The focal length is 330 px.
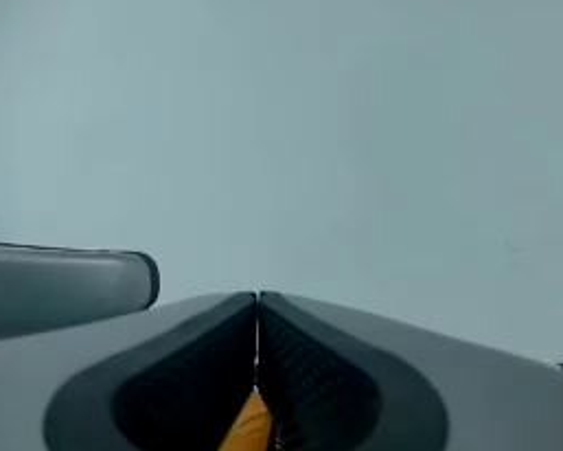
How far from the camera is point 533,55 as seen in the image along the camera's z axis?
1.820 feet

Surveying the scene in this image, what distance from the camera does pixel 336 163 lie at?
2.420ft

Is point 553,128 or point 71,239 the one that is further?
point 71,239

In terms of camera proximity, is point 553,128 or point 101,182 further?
point 101,182

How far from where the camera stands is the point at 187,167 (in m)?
0.865

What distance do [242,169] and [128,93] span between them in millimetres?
464

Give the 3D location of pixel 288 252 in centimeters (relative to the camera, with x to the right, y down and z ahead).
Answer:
(1.6, 6.7, 81.2)

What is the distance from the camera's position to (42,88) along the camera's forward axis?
1.033 meters

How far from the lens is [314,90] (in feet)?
2.366

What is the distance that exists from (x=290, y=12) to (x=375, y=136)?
15.01 inches

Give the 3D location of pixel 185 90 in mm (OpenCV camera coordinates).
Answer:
(-269, -365, 830)

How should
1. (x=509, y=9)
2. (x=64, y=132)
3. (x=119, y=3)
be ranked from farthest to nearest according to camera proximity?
(x=64, y=132)
(x=119, y=3)
(x=509, y=9)

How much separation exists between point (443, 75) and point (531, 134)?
0.753ft

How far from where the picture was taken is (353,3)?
25.54 inches

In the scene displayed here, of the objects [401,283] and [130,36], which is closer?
[401,283]

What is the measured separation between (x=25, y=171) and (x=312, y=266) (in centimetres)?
120.3

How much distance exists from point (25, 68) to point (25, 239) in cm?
73.4

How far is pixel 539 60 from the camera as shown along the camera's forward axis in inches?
21.76

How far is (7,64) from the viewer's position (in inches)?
43.26

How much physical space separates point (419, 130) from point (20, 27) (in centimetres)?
166.4

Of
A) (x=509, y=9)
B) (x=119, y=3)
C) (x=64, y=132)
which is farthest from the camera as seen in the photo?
(x=64, y=132)

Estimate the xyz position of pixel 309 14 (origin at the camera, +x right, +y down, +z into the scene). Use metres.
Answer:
(0.076, -0.506, 0.686)

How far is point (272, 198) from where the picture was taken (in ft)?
2.626
